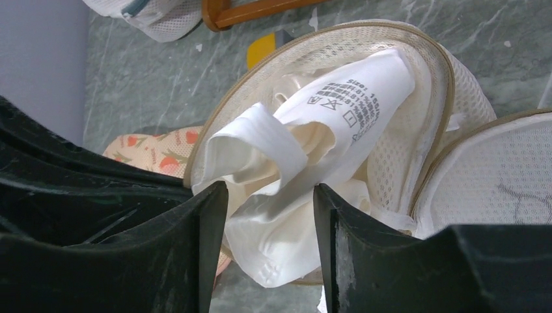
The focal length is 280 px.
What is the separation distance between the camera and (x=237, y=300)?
336 millimetres

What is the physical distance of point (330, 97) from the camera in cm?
10.4

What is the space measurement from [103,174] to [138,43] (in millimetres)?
408

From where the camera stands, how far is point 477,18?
0.232 meters

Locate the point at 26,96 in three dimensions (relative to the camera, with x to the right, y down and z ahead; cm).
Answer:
(-45.9, -10.5, 50.3)

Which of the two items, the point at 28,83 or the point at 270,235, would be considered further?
the point at 28,83

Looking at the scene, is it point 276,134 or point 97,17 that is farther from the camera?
point 97,17

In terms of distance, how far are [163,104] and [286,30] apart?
0.226 m

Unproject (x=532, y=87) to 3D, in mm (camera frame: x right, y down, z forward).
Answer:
(190, -51, 211)

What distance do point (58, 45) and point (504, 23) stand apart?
0.710 metres

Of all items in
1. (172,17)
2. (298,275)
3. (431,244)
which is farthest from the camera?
(172,17)

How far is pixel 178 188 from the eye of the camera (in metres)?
0.172

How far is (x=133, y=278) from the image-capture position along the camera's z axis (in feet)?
0.198

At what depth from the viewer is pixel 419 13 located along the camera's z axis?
0.838ft

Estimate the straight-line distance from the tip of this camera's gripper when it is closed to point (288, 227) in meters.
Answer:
0.030

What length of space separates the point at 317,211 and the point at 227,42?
0.308m

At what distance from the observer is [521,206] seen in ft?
0.685

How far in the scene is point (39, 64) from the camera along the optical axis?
20.61 inches

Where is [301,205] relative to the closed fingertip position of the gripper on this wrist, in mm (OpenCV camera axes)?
(17, 8, 4)

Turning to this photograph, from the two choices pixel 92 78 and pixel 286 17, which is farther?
pixel 92 78

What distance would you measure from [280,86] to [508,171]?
0.622 ft

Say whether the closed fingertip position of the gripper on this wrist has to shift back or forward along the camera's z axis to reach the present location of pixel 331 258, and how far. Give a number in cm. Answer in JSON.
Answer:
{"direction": "back", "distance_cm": 3.5}

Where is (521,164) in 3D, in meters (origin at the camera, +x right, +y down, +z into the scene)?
(0.180, 0.007, 0.208)

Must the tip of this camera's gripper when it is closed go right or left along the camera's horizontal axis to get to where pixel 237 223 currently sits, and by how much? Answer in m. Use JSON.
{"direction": "left", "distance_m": 0.019}

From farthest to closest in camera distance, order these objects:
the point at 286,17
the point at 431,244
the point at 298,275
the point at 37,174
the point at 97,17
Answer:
the point at 97,17
the point at 286,17
the point at 298,275
the point at 37,174
the point at 431,244

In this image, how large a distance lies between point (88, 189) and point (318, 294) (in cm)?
23.2

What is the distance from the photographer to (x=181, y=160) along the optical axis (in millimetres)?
359
